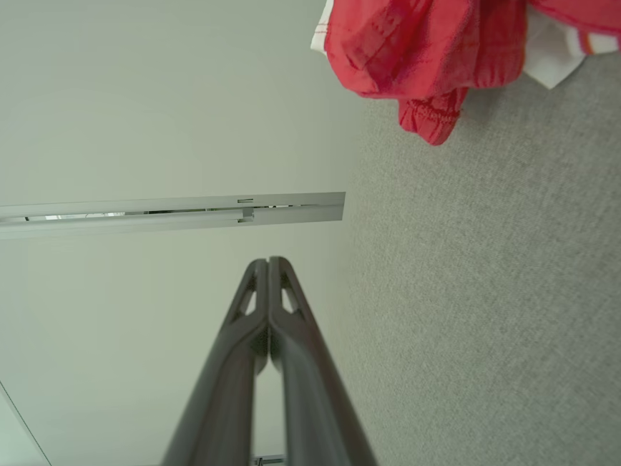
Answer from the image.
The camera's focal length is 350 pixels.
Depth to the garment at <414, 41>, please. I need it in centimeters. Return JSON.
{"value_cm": 13.4}
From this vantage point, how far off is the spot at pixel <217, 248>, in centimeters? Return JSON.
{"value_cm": 83.0}
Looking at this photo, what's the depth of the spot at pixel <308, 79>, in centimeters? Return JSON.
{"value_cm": 68.1}
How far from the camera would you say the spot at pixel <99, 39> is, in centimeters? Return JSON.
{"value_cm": 57.6}
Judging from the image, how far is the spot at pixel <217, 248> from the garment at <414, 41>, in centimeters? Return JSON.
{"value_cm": 75.0}
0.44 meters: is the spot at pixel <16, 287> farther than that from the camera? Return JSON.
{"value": true}
